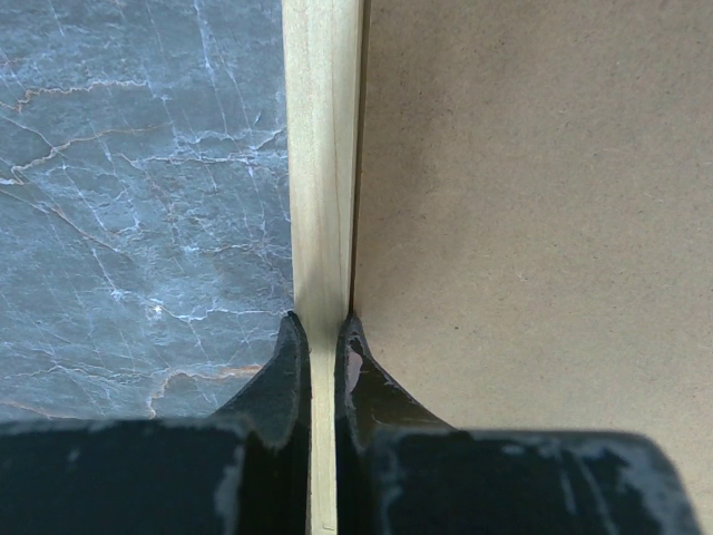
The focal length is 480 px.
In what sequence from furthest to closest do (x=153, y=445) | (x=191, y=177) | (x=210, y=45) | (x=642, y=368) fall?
(x=642, y=368), (x=191, y=177), (x=210, y=45), (x=153, y=445)

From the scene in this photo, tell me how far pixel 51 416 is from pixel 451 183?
218 mm

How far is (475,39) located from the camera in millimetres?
106

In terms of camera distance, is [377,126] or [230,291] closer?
[377,126]

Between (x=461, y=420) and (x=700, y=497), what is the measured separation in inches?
3.92

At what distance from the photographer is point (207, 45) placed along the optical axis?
0.113m

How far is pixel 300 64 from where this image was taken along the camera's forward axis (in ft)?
0.357

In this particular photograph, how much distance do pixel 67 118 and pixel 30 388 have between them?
14.4 cm

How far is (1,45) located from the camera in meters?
0.118

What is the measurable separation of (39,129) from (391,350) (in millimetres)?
125

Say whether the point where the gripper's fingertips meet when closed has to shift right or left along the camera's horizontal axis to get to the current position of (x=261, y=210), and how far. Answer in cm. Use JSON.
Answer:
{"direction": "left", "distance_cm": 1.8}

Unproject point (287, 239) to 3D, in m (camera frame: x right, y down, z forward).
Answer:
(-0.021, -0.008, 0.143)

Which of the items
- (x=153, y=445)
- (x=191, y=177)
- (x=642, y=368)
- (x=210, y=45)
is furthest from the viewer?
(x=642, y=368)

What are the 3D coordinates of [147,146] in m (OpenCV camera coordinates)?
(-0.058, -0.034, 0.130)

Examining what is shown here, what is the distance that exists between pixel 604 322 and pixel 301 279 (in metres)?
0.091

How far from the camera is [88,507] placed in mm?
30

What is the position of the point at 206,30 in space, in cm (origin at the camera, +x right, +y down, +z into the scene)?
(-3.5, -5.6, 11.1)

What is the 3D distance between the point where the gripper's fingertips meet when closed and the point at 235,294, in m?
0.034

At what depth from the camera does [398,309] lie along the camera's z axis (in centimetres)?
15.4

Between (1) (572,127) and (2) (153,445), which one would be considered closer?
(2) (153,445)

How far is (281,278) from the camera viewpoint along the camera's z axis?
0.153 metres

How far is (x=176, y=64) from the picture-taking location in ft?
0.381

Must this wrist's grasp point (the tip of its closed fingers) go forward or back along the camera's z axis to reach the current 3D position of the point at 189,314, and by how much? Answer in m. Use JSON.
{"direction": "forward", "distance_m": 0.019}

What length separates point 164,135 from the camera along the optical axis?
0.128 meters

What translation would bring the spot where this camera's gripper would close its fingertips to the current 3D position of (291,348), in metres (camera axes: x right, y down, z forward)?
(-0.006, 0.000, -0.035)

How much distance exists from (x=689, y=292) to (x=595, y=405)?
2.06 inches

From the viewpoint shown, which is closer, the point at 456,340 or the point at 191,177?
the point at 191,177
